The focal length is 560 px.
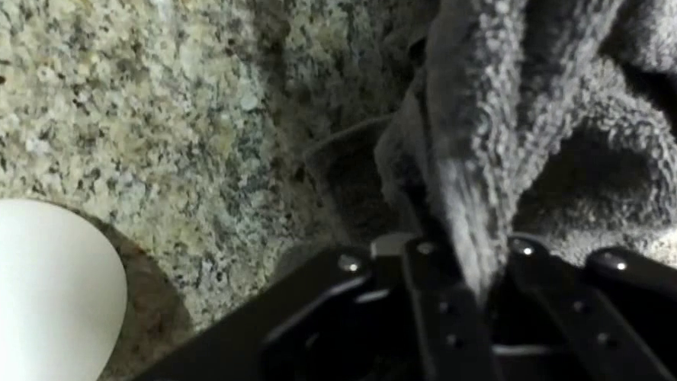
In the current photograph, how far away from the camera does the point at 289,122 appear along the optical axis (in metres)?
0.33

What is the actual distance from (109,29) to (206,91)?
5.9cm

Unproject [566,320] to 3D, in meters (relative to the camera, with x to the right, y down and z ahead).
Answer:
(0.040, 0.023, 0.098)

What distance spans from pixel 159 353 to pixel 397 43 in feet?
0.84

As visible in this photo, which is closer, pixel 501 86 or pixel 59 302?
pixel 501 86

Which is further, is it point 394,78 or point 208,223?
point 208,223

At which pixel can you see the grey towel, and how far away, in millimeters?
(564, 51), 128 millimeters

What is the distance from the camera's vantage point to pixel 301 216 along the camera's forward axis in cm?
34.9

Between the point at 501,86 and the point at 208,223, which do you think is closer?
the point at 501,86

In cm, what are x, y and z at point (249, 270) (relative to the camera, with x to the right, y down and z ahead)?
(-5.7, 5.2, 36.2)

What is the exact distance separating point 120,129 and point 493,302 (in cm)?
25.5

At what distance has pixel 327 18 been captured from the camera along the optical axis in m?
0.30

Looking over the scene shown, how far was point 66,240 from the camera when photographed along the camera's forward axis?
0.31 m

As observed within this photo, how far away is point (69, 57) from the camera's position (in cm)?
30.2

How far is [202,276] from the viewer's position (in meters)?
0.36

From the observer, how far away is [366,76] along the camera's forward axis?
12.53 inches

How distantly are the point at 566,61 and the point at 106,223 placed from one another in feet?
0.96

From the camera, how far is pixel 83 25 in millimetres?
296
